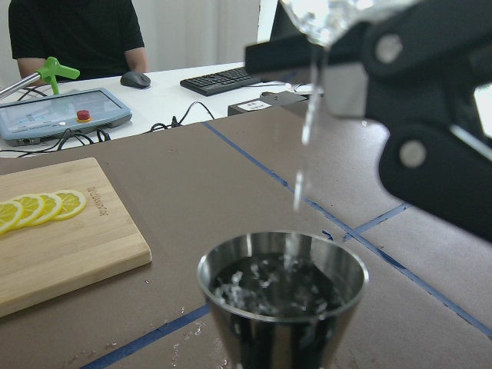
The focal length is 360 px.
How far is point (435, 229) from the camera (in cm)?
48.2
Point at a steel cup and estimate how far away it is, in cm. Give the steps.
Pixel: (258, 341)
Edge pixels: (207, 300), (359, 300)
Size in pixels = 359 − 207 = 152 px
Physical size ≈ 4.5 cm
Depth = focal length × physical size ÷ size in pixels = 360 × 4.5 ÷ 152 = 10.7 cm
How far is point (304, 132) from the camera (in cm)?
72.0
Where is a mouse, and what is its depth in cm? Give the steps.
Pixel: (137, 80)
Edge pixels: (121, 76), (150, 82)
Size in pixels = √((150 − 121)² + (82 − 76)²) = 30 px
Physical size ≈ 9.5 cm
Depth = focal length × physical size ÷ size in pixels = 360 × 9.5 ÷ 30 = 114.0 cm
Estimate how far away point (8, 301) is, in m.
0.323
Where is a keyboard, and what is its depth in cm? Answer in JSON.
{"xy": [209, 84], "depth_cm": 119.8}
